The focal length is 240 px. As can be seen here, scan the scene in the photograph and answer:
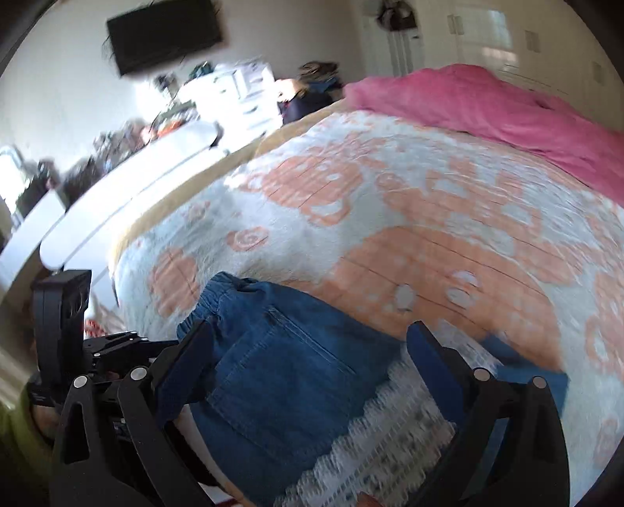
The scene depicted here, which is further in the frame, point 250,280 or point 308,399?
point 250,280

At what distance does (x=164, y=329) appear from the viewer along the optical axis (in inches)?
10.18

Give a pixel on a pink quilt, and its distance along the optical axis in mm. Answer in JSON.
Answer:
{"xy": [488, 104], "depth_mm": 454}

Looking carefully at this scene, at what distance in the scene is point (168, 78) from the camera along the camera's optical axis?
40.28 inches

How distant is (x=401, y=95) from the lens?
593 mm

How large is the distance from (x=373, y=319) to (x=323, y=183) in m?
0.273

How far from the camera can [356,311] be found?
0.234 m

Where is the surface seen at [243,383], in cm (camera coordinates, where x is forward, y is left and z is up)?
(17.5, 5.7, -10.9)

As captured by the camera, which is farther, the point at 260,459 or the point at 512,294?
the point at 512,294

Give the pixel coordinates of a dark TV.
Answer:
[163, 33]

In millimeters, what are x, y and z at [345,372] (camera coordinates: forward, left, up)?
(178, -28, -97)

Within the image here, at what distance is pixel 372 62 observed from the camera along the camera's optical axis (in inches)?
97.03

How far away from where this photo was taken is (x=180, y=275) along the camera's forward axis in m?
0.316

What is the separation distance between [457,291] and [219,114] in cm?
148.3

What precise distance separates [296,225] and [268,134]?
52.7cm

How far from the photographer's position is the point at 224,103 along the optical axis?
118.5 cm

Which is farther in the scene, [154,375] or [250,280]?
[250,280]

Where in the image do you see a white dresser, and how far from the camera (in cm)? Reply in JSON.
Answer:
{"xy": [233, 96], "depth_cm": 120.2}

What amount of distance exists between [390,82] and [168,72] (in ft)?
4.520

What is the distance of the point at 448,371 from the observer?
0.221ft
